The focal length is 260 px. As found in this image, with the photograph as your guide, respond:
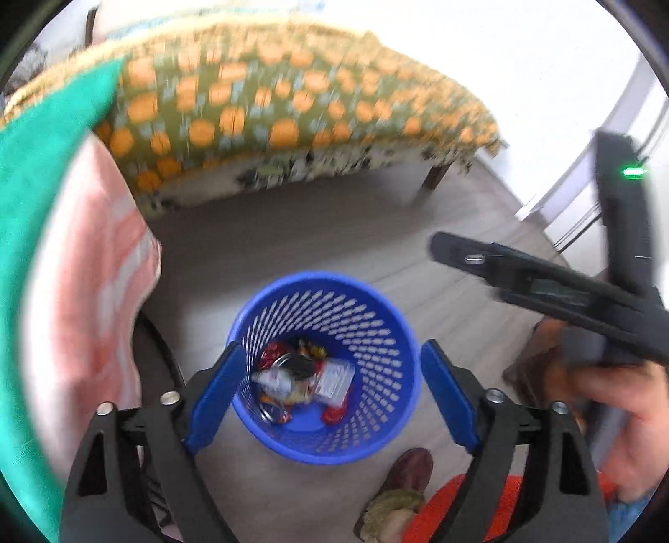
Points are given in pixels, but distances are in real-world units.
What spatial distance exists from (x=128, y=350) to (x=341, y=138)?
467mm

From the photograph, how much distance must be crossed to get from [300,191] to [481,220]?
850 mm

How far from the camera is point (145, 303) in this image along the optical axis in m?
0.491

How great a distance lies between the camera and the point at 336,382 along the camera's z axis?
45.6 cm

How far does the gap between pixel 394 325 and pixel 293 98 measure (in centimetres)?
39.9

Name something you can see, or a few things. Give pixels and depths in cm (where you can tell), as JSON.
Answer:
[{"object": "blue mesh waste basket", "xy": [372, 417]}, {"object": "brown shoe", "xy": [410, 468], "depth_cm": 41.3}]

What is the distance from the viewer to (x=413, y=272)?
755 millimetres

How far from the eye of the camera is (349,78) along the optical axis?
0.389 meters

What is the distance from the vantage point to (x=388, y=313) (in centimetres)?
36.3

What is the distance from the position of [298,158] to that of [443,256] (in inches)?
19.13

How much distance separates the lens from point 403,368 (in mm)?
347

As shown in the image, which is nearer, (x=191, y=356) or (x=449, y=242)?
(x=449, y=242)

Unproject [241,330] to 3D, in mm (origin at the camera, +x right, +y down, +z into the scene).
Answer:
(-115, 62, 300)

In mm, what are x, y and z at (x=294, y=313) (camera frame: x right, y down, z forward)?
(-66, 54, 422)

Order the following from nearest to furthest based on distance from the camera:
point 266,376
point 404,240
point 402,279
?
point 266,376 < point 402,279 < point 404,240

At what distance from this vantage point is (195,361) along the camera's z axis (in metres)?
0.471

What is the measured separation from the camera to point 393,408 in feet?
1.052

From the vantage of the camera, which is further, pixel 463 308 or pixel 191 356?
pixel 463 308
